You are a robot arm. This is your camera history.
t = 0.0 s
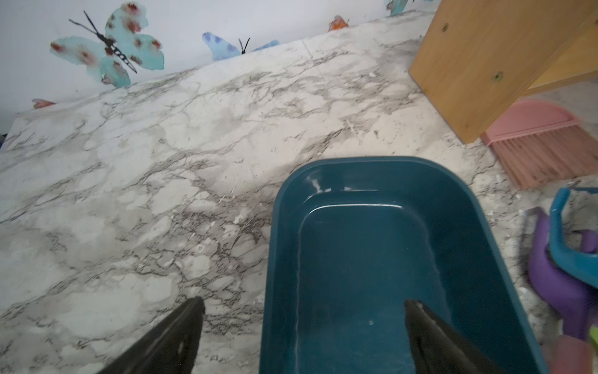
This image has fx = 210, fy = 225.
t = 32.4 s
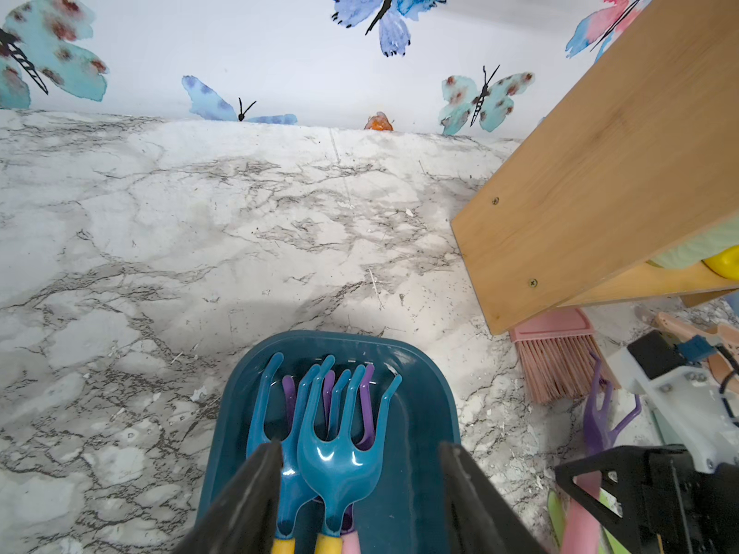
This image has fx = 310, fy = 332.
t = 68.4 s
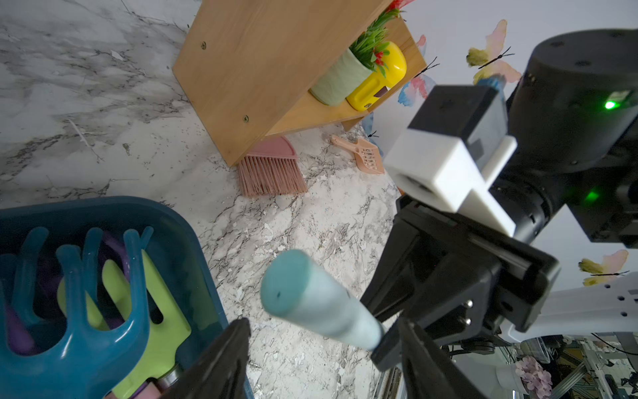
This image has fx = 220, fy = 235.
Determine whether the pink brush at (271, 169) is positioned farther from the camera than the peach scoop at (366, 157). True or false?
False.

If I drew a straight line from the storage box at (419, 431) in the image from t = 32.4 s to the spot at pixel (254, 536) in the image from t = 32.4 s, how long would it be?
Straight line: 21.2cm.

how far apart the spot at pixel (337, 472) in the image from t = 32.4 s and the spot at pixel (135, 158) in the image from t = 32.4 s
Roughly 35.6cm in a straight line.

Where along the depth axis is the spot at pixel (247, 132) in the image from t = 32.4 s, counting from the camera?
39.3cm.

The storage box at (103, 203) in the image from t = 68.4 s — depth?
Depth: 16.5cm.

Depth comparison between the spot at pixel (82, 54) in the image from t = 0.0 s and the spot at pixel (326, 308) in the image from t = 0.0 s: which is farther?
The spot at pixel (82, 54) in the image from t = 0.0 s is further away.

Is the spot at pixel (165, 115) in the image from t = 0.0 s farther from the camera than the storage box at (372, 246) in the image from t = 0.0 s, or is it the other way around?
The more distant is the spot at pixel (165, 115) in the image from t = 0.0 s.

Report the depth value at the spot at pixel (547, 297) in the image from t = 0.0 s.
Depth: 18.6cm.

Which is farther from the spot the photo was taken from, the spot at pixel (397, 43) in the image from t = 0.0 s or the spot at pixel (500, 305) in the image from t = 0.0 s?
The spot at pixel (397, 43) in the image from t = 0.0 s.

